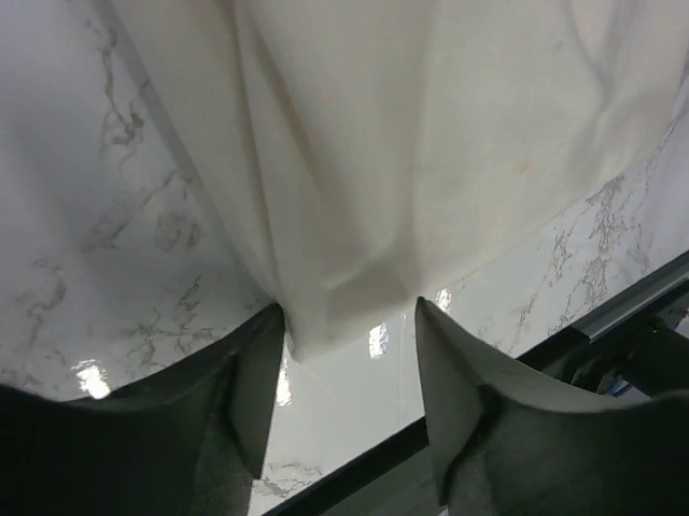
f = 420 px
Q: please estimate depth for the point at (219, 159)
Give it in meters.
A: 0.112 meters
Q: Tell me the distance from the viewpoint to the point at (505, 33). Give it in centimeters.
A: 13.7 centimeters
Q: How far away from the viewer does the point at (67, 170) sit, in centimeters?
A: 9.6 centimeters
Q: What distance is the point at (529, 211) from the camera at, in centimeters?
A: 19.1 centimeters
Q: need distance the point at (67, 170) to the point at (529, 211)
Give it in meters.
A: 0.174 meters
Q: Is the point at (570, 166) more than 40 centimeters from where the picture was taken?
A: nope
